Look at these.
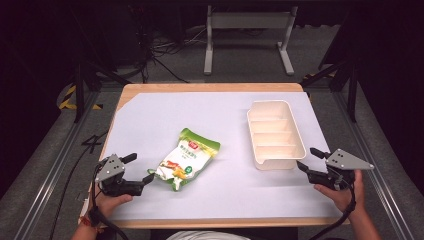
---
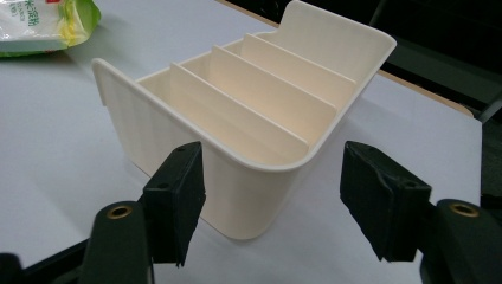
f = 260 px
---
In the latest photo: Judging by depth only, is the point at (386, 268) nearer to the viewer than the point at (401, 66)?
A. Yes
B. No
A
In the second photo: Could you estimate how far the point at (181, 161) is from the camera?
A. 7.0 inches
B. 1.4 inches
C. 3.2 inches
C
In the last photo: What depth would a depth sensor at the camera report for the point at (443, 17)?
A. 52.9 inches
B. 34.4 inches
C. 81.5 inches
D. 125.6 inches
A
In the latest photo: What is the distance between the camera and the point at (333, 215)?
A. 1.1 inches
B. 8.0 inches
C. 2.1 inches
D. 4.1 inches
B
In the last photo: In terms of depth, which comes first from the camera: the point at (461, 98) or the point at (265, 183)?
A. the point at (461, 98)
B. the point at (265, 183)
B
